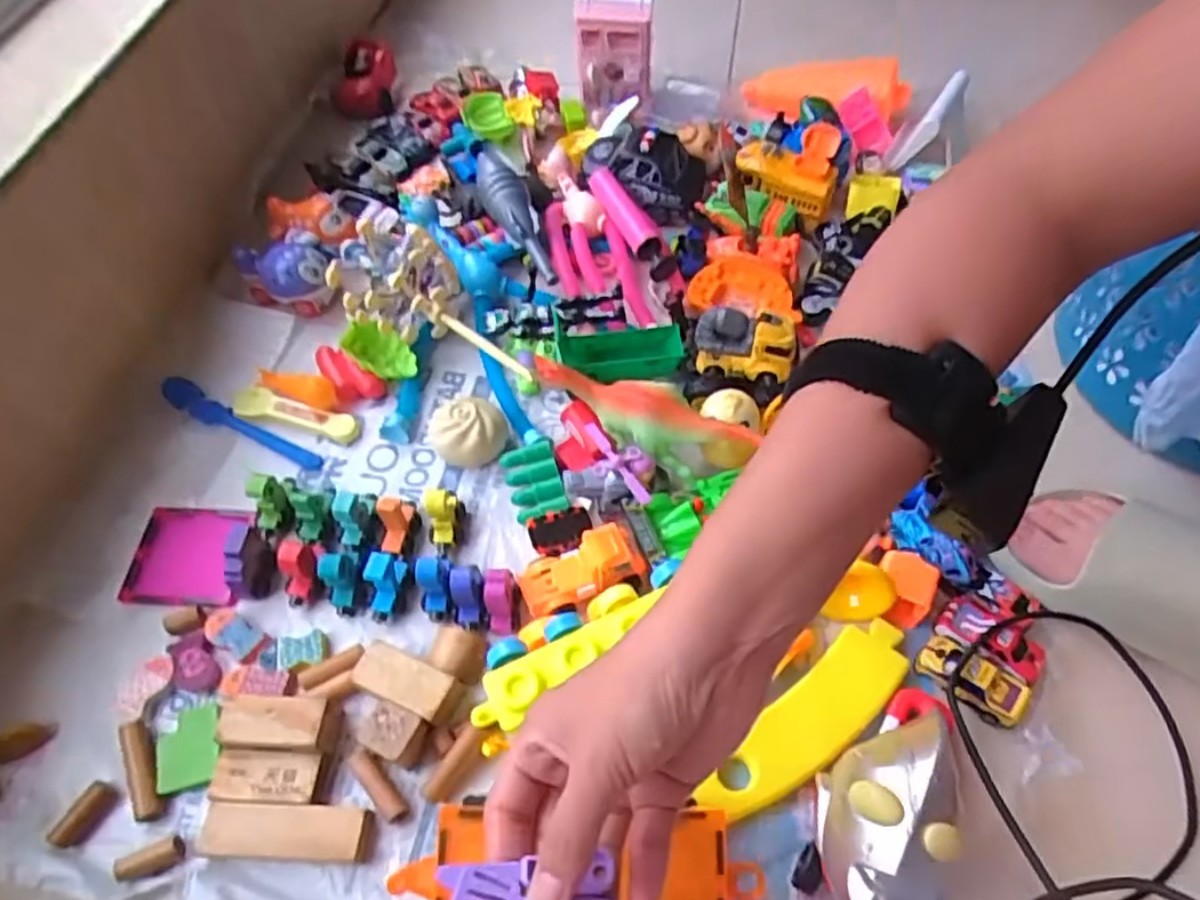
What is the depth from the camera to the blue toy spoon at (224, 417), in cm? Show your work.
Opposite edges: (164, 379), (319, 470)
Real size parallel to the image plane ≈ 13.9 cm
Size in pixels = √((319 − 164)² + (470 − 379)²) = 180 px
Focal length ≈ 710 px
Distance from the camera = focal length × real size / size in pixels = 710 × 13.9 / 180 = 54.8 cm
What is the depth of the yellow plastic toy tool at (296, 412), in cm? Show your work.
Opposite edges: (234, 398), (360, 433)
Real size parallel to the image plane ≈ 10.3 cm
Size in pixels = √((360 − 234)² + (433 − 398)²) = 131 px
Distance from the camera = focal length × real size / size in pixels = 710 × 10.3 / 131 = 55.8 cm
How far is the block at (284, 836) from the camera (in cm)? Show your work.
Opposite edges: (200, 828), (373, 836)
Real size parallel to the image plane ≈ 10.0 cm
Size in pixels = √((373 − 200)² + (836 − 828)²) = 173 px
Distance from the camera = focal length × real size / size in pixels = 710 × 10.0 / 173 = 41.0 cm
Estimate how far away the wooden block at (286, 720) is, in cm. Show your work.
Opposite edges: (217, 723), (341, 723)
Real size parallel to the image plane ≈ 7.5 cm
Size in pixels = 341 − 217 = 124 px
Distance from the camera = focal length × real size / size in pixels = 710 × 7.5 / 124 = 42.9 cm
